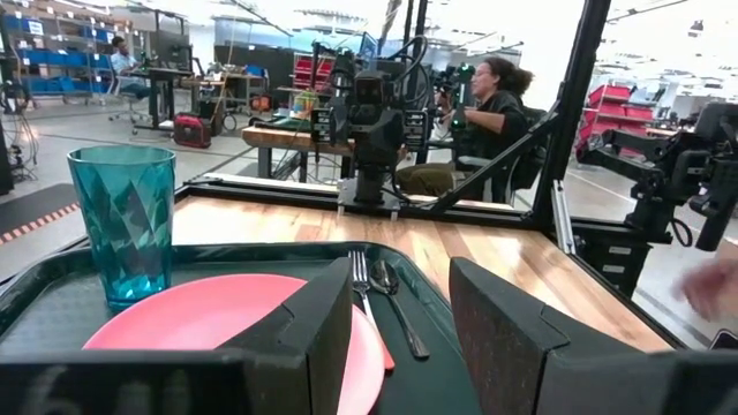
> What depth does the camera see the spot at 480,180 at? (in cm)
73.5 cm
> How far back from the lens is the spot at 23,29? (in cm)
400.3 cm
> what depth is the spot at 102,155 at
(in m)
0.369 m
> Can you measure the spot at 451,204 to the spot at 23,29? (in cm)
544.8 cm
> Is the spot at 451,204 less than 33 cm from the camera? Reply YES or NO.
NO
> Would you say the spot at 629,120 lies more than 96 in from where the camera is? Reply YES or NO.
YES
